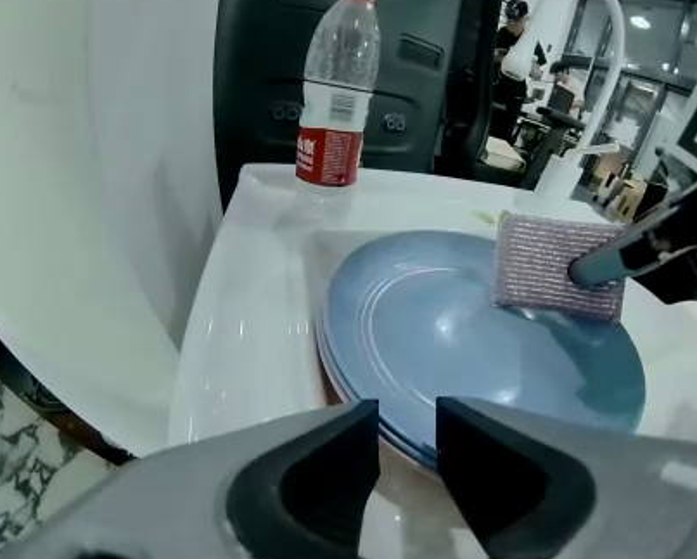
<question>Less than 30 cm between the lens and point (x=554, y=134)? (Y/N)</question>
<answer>N</answer>
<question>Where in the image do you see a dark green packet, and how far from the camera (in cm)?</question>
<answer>I can't see the dark green packet here.</answer>
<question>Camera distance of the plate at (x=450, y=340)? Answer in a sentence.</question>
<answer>The plate at (x=450, y=340) is at a depth of 16.3 cm.</answer>
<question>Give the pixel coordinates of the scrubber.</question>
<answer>(x=554, y=265)</answer>
